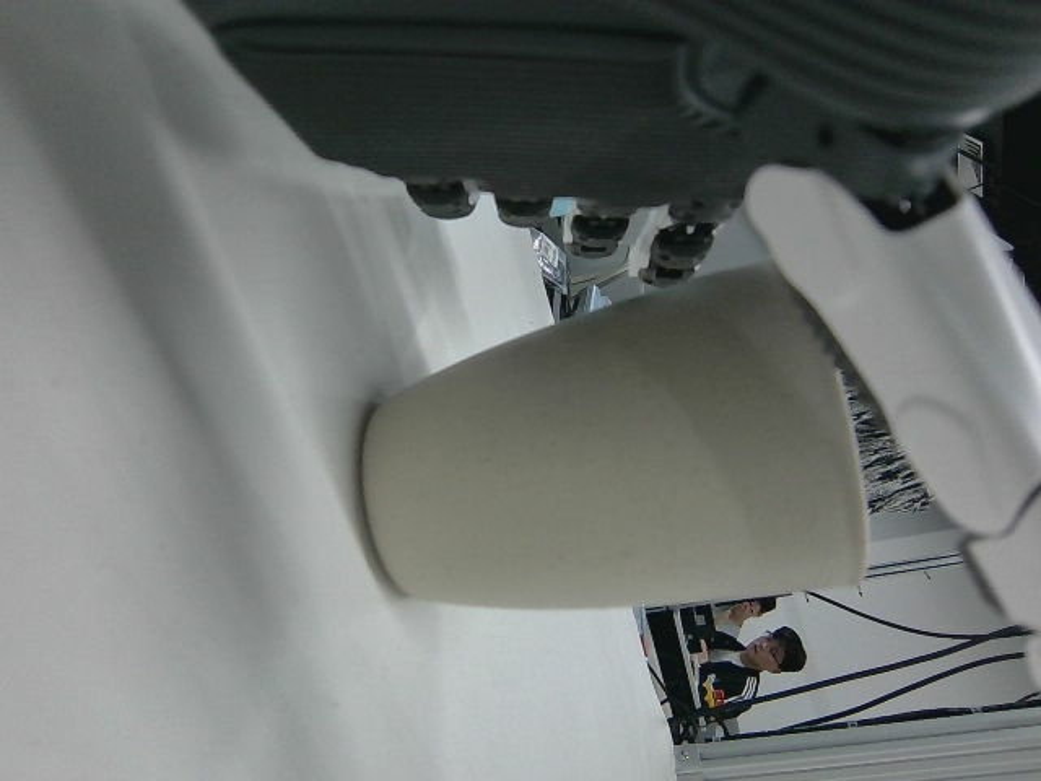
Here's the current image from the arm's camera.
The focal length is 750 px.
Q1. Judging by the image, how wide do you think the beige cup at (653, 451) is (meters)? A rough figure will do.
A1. 0.06m or so.

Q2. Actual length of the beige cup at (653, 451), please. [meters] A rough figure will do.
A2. 0.11m.

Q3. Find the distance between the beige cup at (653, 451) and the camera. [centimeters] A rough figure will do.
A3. 15cm.

